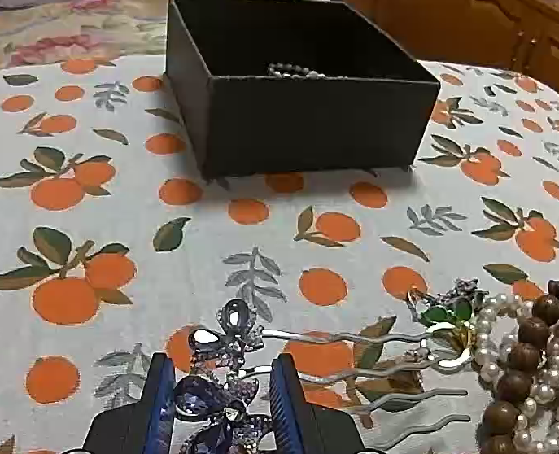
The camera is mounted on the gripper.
What is the distance between the camera and point [162, 237] (mm)?
216 millimetres
What depth would a depth sensor at the camera report for the blue jewelled butterfly hair comb @ [231, 423] (mm)?
110 millimetres
Guess how far point [530, 137] is from the lens. I need it in mm.
362 millimetres
Depth reading at the wooden dresser @ [550, 49] (mm)?
1299 millimetres
Need depth of point [478, 358] from the camera. I need it in mm.
194 millimetres
checking depth order, point [219, 144] or point [431, 358] nearer the camera?
Point [431, 358]
Is point [228, 139] further away from the camera than point [473, 374]?
Yes
Can you measure the blue jewelled butterfly hair comb @ [231, 423] to point [473, 374] (mm)?
121 millimetres
